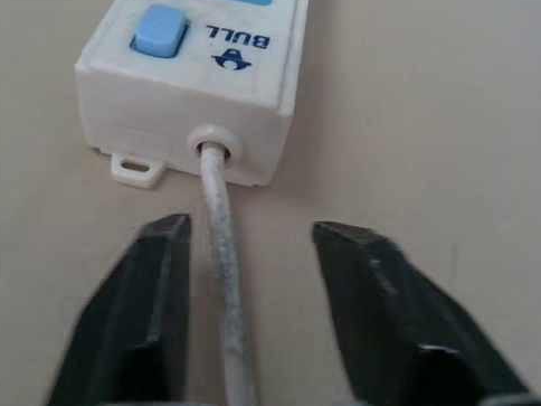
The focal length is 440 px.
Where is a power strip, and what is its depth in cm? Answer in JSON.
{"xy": [188, 65], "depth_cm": 11.7}
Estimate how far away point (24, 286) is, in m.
0.112
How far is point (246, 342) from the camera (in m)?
0.103
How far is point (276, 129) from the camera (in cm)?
12.0
